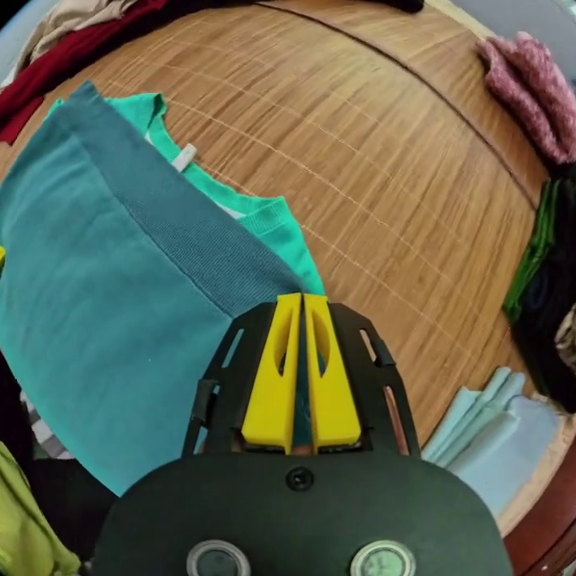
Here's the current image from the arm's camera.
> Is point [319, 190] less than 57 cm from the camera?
Yes.
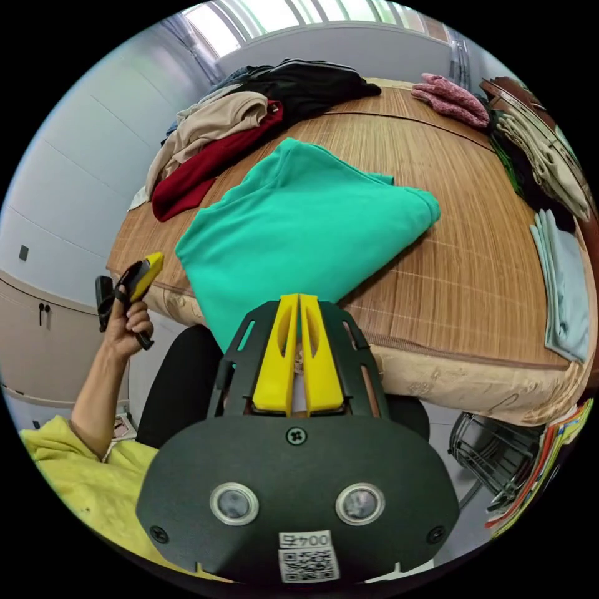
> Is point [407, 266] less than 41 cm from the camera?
Yes.
